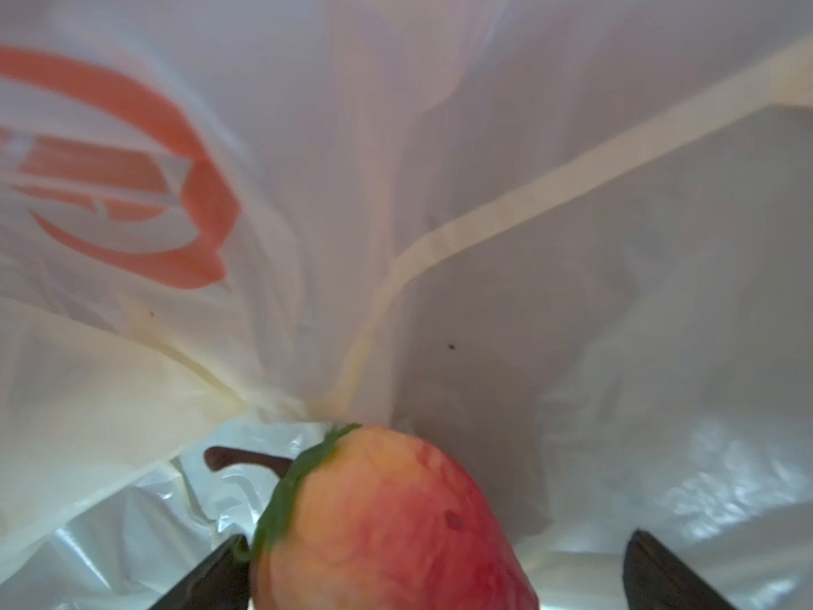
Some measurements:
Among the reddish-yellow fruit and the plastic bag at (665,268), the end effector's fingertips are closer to the reddish-yellow fruit.
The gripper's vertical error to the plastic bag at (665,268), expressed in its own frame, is 0.053 m up.
